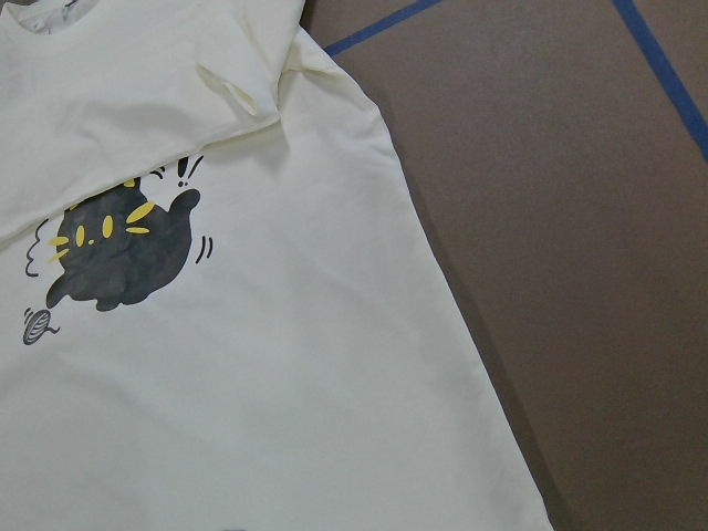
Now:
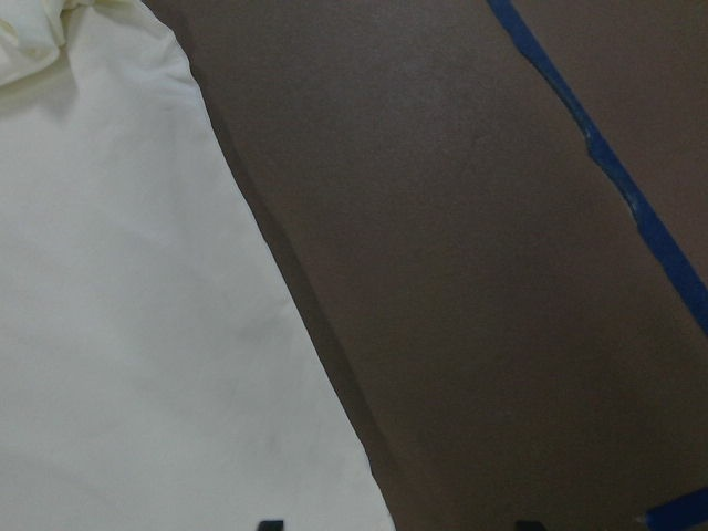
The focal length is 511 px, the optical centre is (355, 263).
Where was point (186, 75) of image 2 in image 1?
[389, 149]
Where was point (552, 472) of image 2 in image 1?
out of view
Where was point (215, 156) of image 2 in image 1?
[413, 225]
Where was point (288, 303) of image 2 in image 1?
[477, 365]
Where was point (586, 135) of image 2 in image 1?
out of view
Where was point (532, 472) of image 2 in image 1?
out of view
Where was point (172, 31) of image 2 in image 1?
[376, 106]
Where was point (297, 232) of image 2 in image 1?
[486, 303]
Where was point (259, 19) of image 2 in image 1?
[457, 103]
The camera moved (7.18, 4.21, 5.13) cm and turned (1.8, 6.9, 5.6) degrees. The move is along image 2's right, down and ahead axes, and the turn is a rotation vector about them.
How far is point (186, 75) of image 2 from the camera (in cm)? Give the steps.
Match in image 1: (389, 149)
Lens distortion: small
Corrected for the turn = (389, 149) rotated by (-1.8, -6.9, -5.6) degrees = (317, 166)
Disparity in x = 317 - 186 = 131 px
Pixels from centre = 317 - 355 = -38 px
Depth = (focal length * move right - pixels from centre * move ahead) / disparity = (511 * 7.18 - (-38) * 5.13) / 131 = (3668.98 - (-194.94)) / 131 = 3863.92 / 131 = 29.5 cm
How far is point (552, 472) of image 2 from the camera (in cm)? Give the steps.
Match in image 1: out of view, so can't triangulate
Depth: about 19.8 cm
